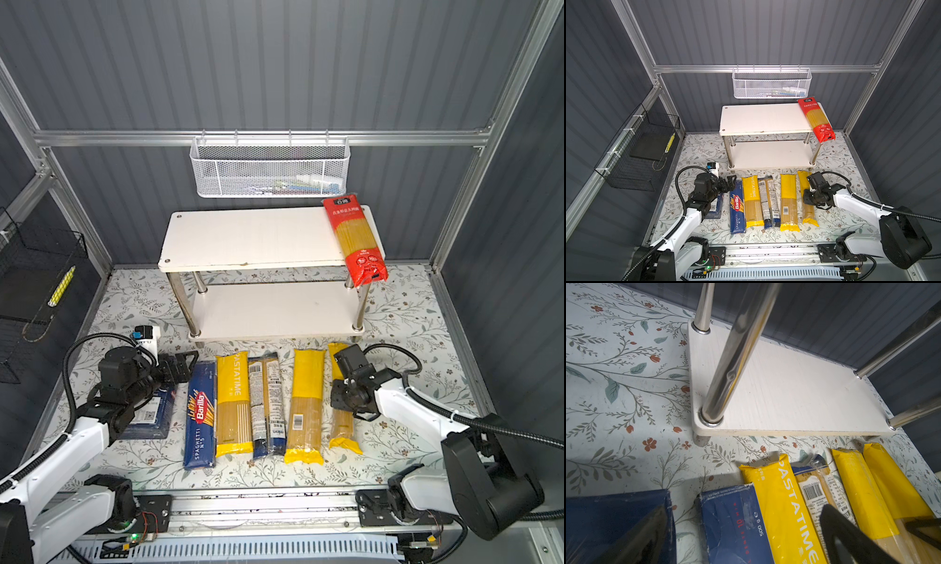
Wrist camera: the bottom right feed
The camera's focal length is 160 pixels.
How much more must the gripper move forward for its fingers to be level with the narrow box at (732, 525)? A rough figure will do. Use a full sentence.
Looking down the gripper's axis, the fingertips are behind the narrow box at (732, 525) by 4 centimetres.

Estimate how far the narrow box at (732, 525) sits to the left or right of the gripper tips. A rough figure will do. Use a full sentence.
The arm's lateral step to align the jaws with the narrow box at (732, 525) is 1 centimetre to the left.

